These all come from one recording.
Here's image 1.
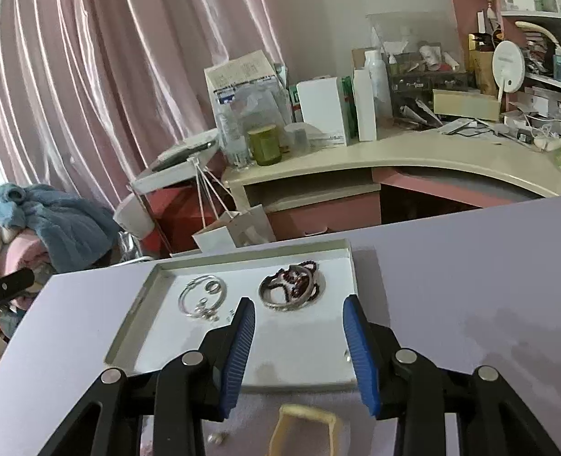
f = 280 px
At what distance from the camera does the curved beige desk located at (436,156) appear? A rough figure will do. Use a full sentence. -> The z-distance from the camera to the curved beige desk located at (436,156) is 56 cm.
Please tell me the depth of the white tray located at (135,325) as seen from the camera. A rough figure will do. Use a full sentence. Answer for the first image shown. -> The estimated depth of the white tray located at (135,325) from the camera is 33 cm.
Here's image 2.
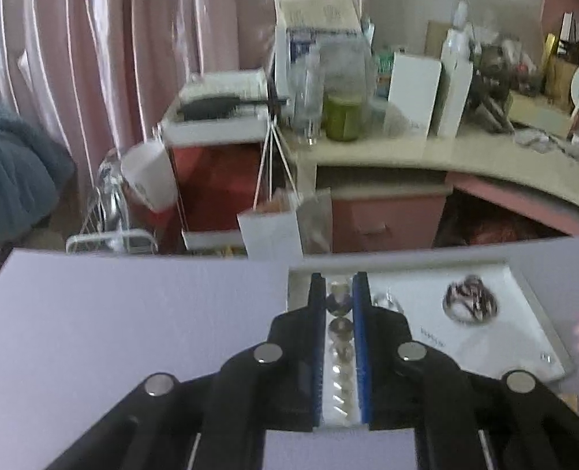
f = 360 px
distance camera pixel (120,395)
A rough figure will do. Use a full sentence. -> The camera is separated from pixel (120,395) by 30 cm.
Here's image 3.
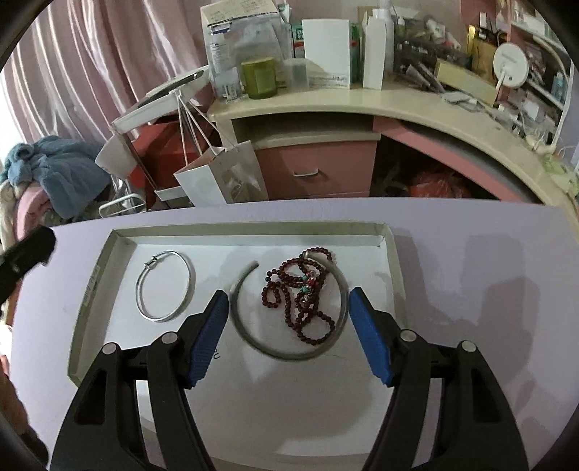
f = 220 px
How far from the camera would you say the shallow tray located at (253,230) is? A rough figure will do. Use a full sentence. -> The camera's distance to the shallow tray located at (253,230) comes out to 19 cm.
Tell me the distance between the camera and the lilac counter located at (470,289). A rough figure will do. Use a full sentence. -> The lilac counter located at (470,289) has a depth from the camera of 14 cm.
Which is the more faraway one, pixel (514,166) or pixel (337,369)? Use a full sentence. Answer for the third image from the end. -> For pixel (514,166) versus pixel (337,369), the deeper object is pixel (514,166).
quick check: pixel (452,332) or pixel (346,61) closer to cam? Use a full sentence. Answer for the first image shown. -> From the camera's viewpoint, the closer of pixel (452,332) and pixel (346,61) is pixel (452,332).
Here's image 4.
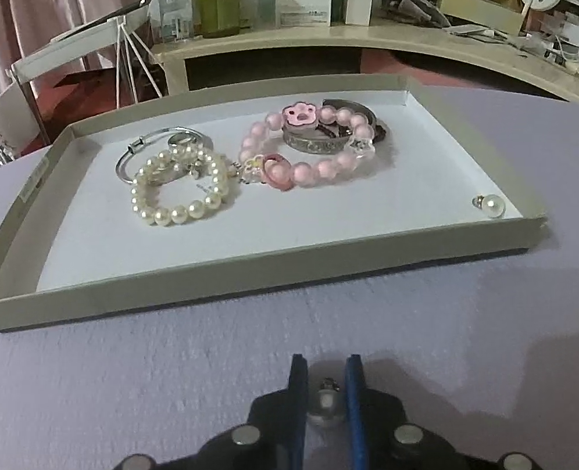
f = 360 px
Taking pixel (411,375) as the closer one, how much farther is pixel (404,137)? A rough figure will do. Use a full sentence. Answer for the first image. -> From the camera, pixel (404,137) is more distant than pixel (411,375) by 62 cm.
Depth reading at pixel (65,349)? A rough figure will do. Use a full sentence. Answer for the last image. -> The camera sees pixel (65,349) at a depth of 14 cm.
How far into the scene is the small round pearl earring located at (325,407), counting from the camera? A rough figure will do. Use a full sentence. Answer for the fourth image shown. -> From the lens, the small round pearl earring located at (325,407) is about 10 cm away.
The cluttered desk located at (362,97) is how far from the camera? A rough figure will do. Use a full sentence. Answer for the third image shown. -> Looking through the camera, the cluttered desk located at (362,97) is about 41 cm away.
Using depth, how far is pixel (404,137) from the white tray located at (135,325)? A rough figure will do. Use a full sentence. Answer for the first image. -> From pixel (404,137) to the white tray located at (135,325) it is 75 cm.
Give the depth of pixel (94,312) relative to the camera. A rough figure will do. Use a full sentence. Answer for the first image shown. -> From where the picture was taken, pixel (94,312) is about 39 cm away.
